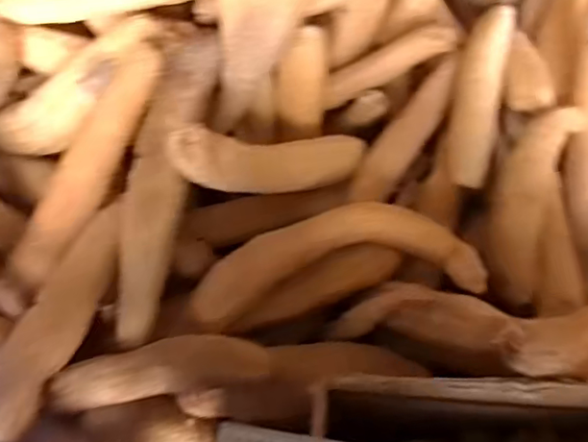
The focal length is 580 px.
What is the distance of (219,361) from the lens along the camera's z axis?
658mm

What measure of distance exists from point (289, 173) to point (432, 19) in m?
0.38

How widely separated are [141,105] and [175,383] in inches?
14.11

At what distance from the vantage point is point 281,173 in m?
0.78

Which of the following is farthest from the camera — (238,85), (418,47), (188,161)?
(418,47)

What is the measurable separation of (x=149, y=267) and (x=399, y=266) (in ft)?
1.09

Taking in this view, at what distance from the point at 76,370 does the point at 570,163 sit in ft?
2.44

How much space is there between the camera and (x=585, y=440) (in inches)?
25.64

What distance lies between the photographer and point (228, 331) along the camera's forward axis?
74.0 centimetres

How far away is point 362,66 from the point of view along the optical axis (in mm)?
869

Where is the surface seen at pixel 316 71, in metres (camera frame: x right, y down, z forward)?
(0.033, -0.220, 0.849)

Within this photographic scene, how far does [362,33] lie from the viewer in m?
0.93

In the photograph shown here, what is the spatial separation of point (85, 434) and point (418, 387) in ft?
1.46

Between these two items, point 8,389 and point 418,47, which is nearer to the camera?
point 8,389

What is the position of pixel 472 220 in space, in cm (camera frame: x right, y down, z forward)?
(27.3, -0.1, 88.1)

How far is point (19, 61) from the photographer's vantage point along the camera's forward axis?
925 millimetres

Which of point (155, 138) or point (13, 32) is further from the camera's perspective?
point (13, 32)

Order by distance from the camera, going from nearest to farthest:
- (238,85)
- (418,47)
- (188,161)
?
(188,161) → (238,85) → (418,47)

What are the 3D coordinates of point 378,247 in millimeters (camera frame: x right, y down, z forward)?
(112, 35, 768)

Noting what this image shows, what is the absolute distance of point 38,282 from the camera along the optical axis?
779mm

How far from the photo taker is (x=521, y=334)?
597 millimetres

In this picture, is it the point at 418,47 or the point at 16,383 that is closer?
the point at 16,383

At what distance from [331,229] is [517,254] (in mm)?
251
